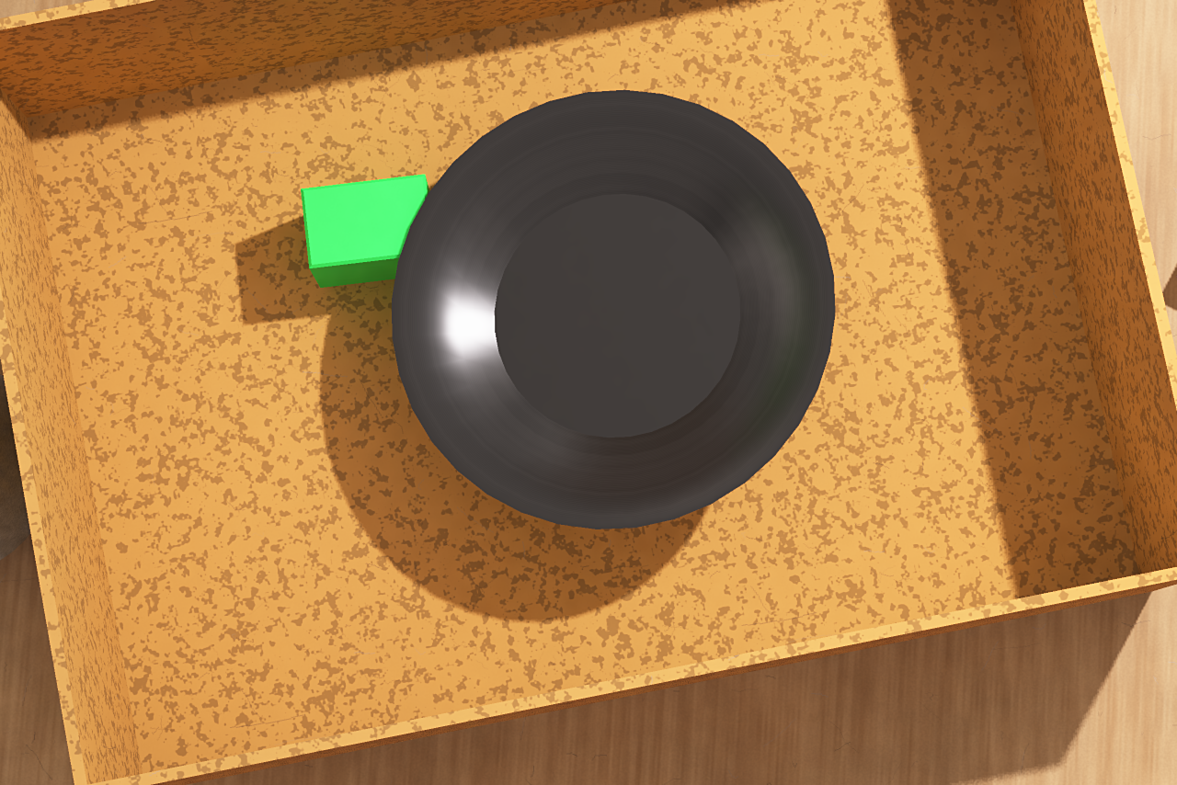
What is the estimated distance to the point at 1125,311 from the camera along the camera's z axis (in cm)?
96.5

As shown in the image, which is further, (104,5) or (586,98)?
(586,98)

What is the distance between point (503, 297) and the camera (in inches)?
39.55

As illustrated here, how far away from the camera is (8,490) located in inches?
38.16

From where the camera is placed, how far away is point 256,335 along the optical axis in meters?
1.041

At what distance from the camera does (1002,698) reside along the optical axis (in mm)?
1027

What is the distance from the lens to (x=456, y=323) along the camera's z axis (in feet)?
3.278

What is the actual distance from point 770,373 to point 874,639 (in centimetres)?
11.4

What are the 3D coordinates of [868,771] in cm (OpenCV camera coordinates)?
(10.2, 13.9, 102.3)

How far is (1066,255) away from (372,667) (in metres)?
0.299

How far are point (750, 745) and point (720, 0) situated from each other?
11.01 inches

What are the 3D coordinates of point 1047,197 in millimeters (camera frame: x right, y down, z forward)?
(172, -73, 1048)

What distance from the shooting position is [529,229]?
3.304 feet

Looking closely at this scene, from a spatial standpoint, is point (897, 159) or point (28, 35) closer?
point (28, 35)

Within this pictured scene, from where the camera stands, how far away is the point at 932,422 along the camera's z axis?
1037 millimetres

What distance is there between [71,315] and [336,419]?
4.19 inches
